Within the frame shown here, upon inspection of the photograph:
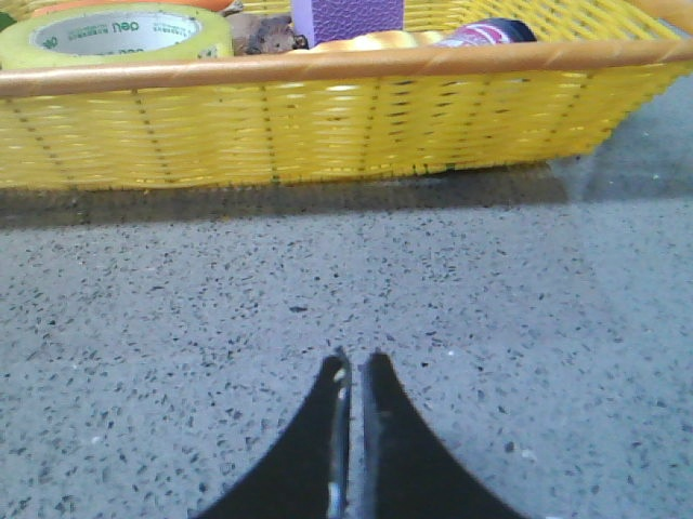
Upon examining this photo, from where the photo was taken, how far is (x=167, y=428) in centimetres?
15.6

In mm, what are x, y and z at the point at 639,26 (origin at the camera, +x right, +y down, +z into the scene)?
(135, -104, 250)

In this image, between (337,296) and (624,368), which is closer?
(624,368)

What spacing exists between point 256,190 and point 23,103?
0.328 feet

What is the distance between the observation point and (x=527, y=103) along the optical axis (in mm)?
211

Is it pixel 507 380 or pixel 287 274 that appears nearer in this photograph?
pixel 507 380

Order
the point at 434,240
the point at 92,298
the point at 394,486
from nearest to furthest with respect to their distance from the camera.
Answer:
1. the point at 394,486
2. the point at 92,298
3. the point at 434,240

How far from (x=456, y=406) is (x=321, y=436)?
91 mm

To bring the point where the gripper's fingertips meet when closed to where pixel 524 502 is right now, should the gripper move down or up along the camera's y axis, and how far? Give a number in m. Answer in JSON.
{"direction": "down", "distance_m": 0.034}

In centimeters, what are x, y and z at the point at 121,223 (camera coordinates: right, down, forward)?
(-10.1, -1.1, 23.5)

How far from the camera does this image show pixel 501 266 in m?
0.213

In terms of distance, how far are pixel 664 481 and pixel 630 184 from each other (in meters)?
0.160

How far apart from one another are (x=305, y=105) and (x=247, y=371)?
3.94 inches

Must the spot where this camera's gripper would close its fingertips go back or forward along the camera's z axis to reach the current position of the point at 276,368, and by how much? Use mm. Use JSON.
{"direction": "forward", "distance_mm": 56}

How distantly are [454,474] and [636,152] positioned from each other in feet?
0.886

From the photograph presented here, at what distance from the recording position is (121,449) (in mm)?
151

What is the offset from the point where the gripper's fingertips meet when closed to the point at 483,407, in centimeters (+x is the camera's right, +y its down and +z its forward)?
(4.0, 1.7, 4.5)

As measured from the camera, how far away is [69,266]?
0.212m

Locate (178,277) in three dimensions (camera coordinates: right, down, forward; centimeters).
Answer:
(-6.7, 1.1, 20.7)

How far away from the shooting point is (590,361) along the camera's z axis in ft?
0.577

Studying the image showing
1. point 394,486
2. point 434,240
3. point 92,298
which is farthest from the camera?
point 434,240

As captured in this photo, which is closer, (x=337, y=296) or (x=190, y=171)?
(x=337, y=296)

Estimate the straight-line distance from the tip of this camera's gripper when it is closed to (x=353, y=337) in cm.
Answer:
6.6

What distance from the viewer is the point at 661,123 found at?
31.6 cm

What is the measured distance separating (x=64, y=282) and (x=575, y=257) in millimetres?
202

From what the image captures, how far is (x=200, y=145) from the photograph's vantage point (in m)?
0.220

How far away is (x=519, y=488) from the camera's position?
142 millimetres
